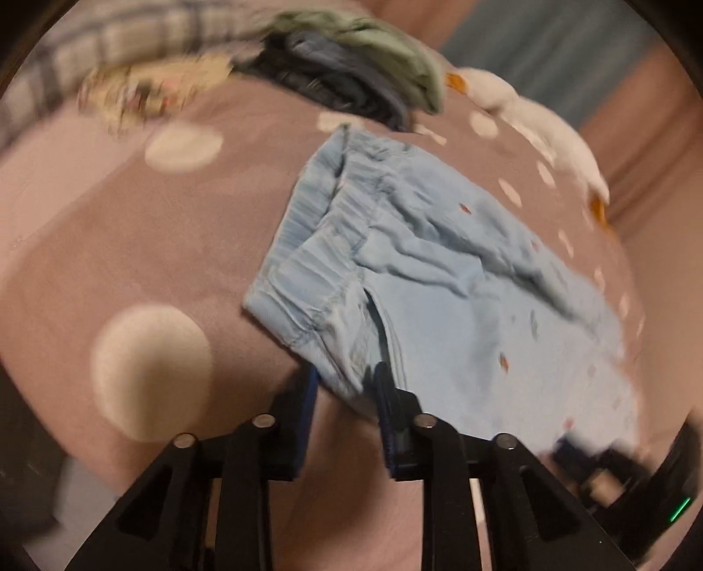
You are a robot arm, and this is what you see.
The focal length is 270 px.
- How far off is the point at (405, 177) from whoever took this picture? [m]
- 0.232 m.
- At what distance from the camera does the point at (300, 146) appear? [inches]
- 9.2 in.
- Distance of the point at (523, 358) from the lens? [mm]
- 196 mm.
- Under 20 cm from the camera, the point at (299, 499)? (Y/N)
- Y.
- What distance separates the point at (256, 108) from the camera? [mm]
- 236 mm.
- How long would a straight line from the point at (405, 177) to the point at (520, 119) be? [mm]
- 762 mm.
